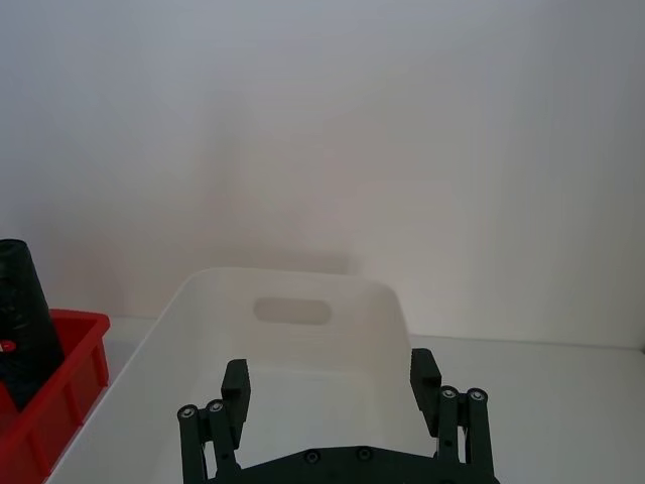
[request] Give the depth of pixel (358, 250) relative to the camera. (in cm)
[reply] Approx. 45.4 centimetres.
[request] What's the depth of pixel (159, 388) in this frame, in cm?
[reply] Approx. 30.2 centimetres.
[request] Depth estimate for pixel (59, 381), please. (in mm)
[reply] Approx. 302 millimetres.
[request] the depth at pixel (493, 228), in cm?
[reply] Approx. 43.8 centimetres.
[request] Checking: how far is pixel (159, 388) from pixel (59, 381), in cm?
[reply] Approx. 7.8 centimetres.
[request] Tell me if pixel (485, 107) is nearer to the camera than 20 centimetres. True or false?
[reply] False.
